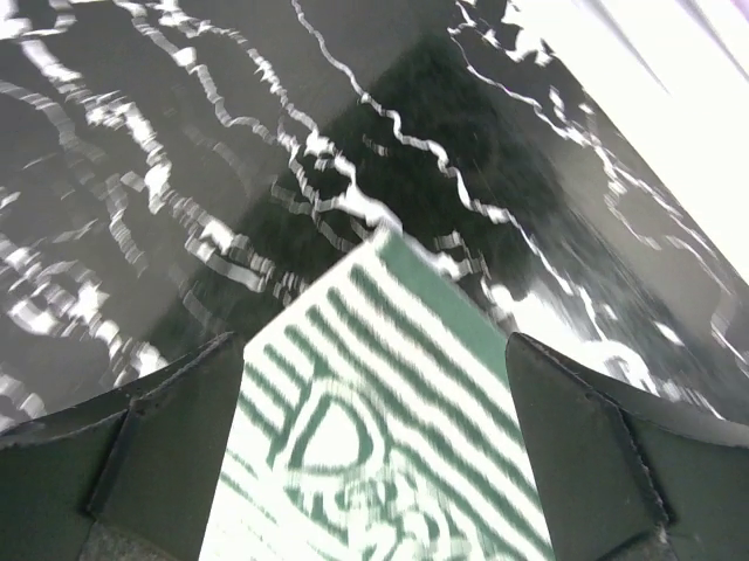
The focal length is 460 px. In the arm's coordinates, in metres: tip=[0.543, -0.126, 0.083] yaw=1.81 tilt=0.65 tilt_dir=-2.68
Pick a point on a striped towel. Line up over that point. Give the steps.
Striped towel: at (376, 447)
Where the gripper would land: (399, 293)
Offset right in the picture ≈ -0.013 m
Offset up in the picture ≈ -0.085 m
Picture right, in the arm's axes = (cos(yaw), sin(yaw)) = (cos(1.81), sin(1.81)) = (-0.237, 0.972)
Picture up, in the arm's axes = (-sin(yaw), cos(yaw)) = (-0.972, -0.237)
Move = offset right × picture right + offset up × picture up = -0.013 × (-0.237, 0.972) + (-0.085) × (-0.972, -0.237) = (0.086, 0.008) m
New position = tip + move = (0.543, -0.126) + (0.086, 0.008) = (0.629, -0.118) m
Length of the move = √(0.086² + 0.008²) = 0.086 m
Lined up before moving (within 0.02 m)? 0.086 ≥ 0.02, so no
